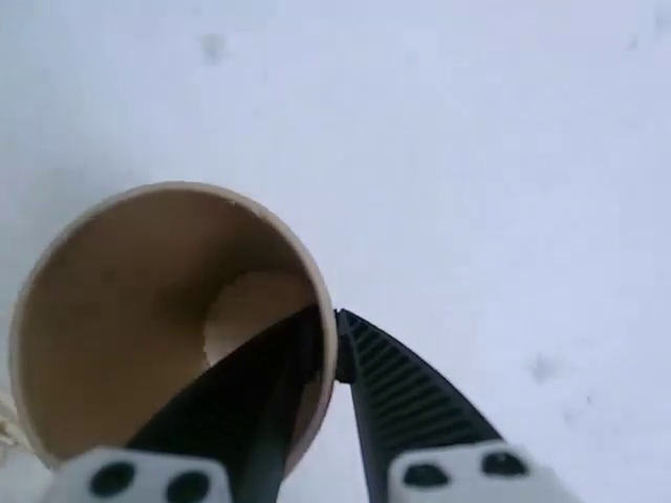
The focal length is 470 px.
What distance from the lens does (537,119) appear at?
24.0cm

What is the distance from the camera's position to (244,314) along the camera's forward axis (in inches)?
7.73

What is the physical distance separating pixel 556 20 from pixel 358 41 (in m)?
0.101

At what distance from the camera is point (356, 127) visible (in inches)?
9.20

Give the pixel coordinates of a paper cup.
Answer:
[127,304]

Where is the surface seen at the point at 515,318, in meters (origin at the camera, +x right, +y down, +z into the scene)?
(0.086, 0.034, 0.242)

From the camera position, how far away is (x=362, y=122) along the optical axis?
23.4 cm

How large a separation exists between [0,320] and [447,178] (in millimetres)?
226

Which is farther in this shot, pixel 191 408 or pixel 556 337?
pixel 556 337

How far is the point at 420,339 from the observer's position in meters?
0.239

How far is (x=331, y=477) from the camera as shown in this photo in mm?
237

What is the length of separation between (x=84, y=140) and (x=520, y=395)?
0.249 meters

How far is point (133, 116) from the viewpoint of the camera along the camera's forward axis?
0.741 feet

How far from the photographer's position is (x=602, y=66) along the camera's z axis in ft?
0.791

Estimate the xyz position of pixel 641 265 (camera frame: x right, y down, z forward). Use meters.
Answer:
(0.152, 0.007, 0.246)

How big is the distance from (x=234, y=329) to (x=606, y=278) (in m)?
0.188
